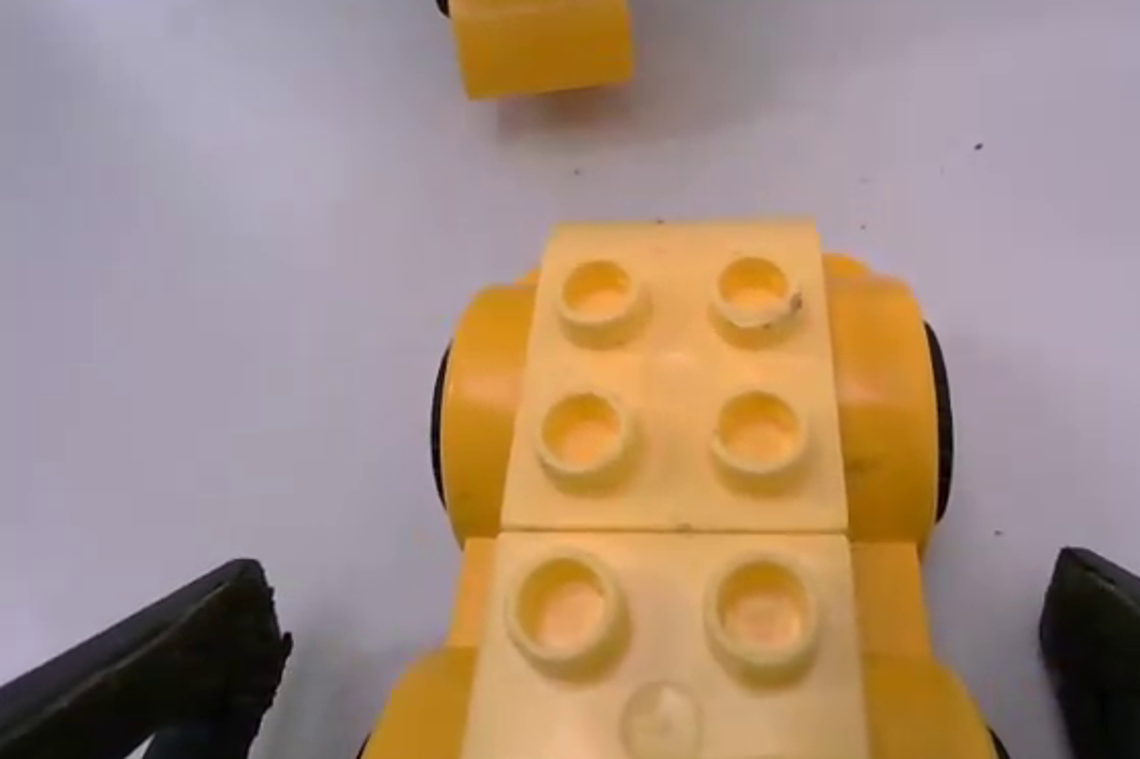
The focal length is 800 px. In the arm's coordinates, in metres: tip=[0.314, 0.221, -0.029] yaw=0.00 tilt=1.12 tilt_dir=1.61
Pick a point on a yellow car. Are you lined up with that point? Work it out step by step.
Yellow car: pixel (684, 492)
Where the gripper would land, going straight down: (661, 600)
Offset right in the image ≈ 0.004 m
Offset up in the image ≈ 0.001 m
Image right, in the arm's axes = (cos(yaw), sin(yaw)) = (cos(0.00), sin(0.00)) = (1.000, 0.000)
Image up, in the arm's axes = (-sin(yaw), cos(yaw)) = (0.000, 1.000)
Move = offset right × image right + offset up × image up = 0.004 × (1.000, 0.000) + 0.001 × (0.000, 1.000) = (0.004, 0.001) m
New position = tip + move = (0.314, 0.221) + (0.004, 0.001) = (0.318, 0.222) m
Length of the move = √(0.004² + 0.001²) = 0.004 m
Lined up (within 0.02 m)? 0.004 < 0.02, so yes
